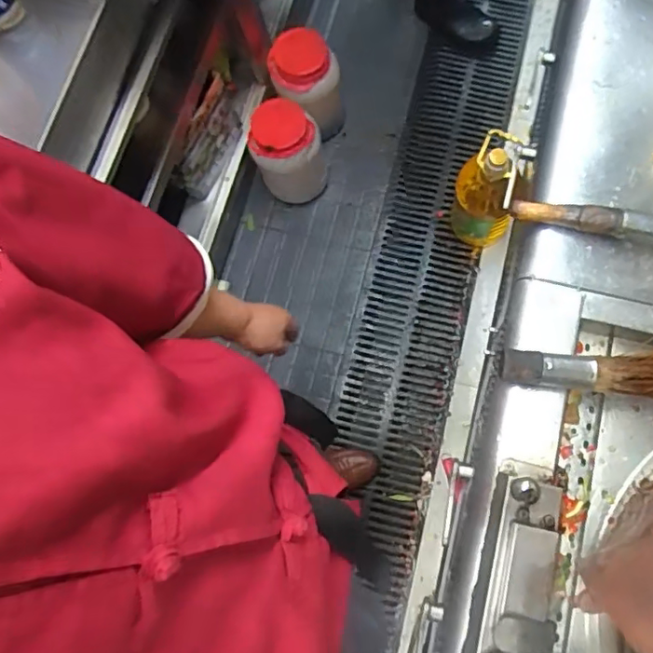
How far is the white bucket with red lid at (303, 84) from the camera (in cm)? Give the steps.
Endpoints: (273, 40), (345, 113)
Real span ≈ 26.6 cm
Span in the image = √((345 − 273)² + (113 − 40)²) = 103 px
Focal length ≈ 560 px
Depth = focal length × real span / span in the image = 560 × 26.6 / 103 = 144.6 cm
